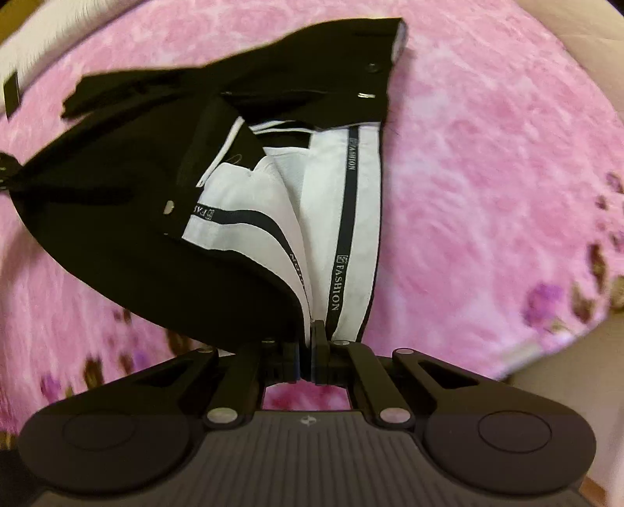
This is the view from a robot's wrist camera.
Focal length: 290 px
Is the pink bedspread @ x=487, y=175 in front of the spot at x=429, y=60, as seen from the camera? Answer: yes
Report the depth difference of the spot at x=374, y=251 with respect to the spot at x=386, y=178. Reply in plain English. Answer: Just about -7.1 cm.
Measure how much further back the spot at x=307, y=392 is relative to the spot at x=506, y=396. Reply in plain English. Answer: Approximately 18.1 cm.
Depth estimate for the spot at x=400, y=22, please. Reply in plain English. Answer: 24.3 cm from the camera.
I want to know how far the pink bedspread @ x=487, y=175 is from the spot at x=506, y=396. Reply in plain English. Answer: About 27.3 cm.
